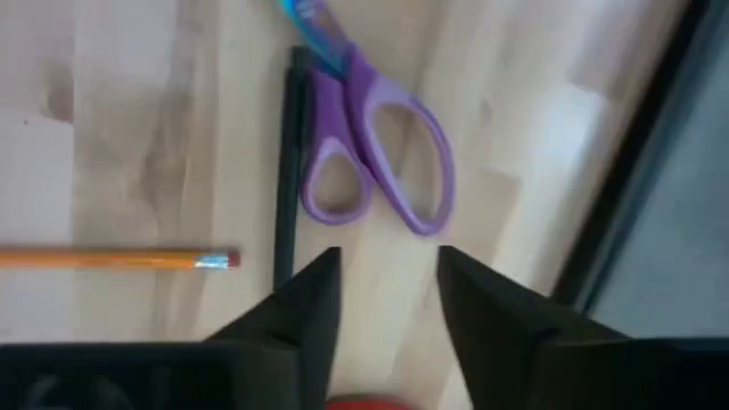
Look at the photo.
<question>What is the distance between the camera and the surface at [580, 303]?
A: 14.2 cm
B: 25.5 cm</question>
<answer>B</answer>
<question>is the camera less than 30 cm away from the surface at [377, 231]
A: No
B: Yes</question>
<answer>B</answer>
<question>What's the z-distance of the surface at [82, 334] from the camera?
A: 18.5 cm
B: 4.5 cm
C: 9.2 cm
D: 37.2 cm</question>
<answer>A</answer>
